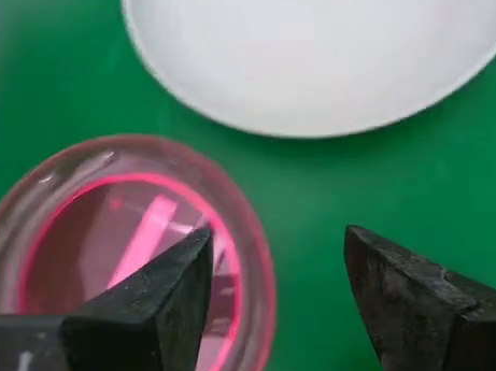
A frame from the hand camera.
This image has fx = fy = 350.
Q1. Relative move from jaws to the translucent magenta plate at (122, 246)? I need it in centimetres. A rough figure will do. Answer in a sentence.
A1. 8cm to the left, 4cm down and 7cm forward to get there.

